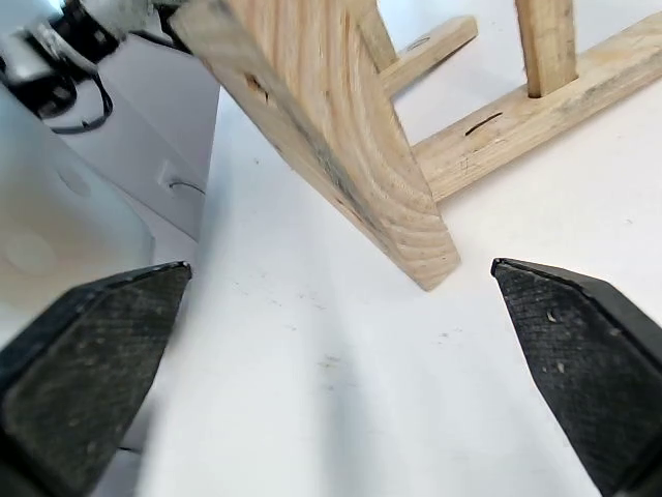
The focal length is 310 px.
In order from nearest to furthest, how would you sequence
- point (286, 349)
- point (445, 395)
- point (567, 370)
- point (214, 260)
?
point (567, 370)
point (445, 395)
point (286, 349)
point (214, 260)

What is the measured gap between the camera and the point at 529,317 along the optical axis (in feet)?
0.271

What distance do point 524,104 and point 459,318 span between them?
0.134 meters

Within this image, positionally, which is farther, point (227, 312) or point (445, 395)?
point (227, 312)

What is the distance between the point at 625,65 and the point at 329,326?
0.215 m

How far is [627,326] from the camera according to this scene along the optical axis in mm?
56

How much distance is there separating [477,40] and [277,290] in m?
0.294

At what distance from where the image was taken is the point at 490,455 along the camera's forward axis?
11.1 cm

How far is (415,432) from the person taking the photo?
0.414 feet

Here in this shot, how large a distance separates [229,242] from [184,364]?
0.115 meters

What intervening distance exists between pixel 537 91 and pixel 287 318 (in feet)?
0.645

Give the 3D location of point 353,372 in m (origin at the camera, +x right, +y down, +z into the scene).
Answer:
(0.009, 0.054, 0.153)

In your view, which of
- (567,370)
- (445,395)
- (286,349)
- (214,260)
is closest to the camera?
(567,370)

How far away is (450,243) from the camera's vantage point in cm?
15.1

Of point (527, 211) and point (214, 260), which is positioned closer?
point (527, 211)

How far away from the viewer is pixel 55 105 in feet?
1.034

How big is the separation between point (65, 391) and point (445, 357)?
0.419 feet

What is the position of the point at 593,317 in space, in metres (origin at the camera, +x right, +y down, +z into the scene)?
(0.050, 0.011, 0.061)

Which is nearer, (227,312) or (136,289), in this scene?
(136,289)

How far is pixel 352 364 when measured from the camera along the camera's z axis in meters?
0.156

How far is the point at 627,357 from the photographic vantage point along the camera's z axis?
5.4 cm

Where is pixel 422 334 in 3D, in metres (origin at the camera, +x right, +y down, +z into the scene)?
(0.041, 0.035, 0.148)

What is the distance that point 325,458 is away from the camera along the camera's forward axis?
0.444ft
